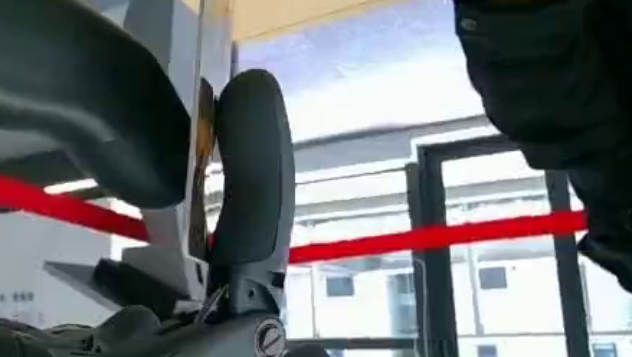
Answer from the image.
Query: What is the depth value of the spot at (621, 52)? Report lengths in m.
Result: Approx. 0.716 m
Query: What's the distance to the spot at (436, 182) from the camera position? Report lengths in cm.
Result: Approx. 384.3 cm
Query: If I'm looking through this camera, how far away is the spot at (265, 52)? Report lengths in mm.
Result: Approx. 2516 mm
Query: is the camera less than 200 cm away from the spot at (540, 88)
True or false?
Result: True
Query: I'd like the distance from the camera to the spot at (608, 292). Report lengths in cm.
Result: Approx. 320.0 cm
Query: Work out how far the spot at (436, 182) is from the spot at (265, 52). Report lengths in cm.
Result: Approx. 169.1 cm
